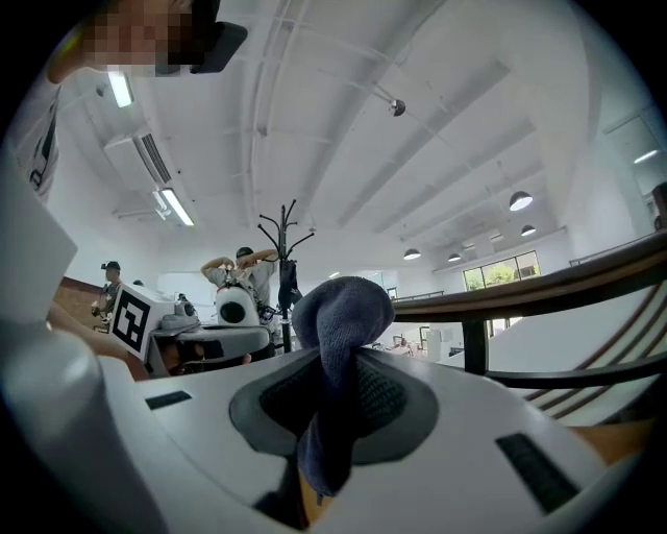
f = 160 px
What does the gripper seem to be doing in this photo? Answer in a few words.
Holding a dark cloth item

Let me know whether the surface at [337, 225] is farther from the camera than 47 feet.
No.

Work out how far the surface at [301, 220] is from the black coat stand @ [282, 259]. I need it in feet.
15.8 feet.

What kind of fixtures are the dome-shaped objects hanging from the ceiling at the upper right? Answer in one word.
Lamps

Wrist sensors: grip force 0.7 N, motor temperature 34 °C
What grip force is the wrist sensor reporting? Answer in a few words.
0.7 N

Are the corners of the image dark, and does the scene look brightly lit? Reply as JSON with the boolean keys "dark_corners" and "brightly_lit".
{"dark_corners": true, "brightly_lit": true}

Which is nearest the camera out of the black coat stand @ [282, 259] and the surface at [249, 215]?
The black coat stand @ [282, 259].

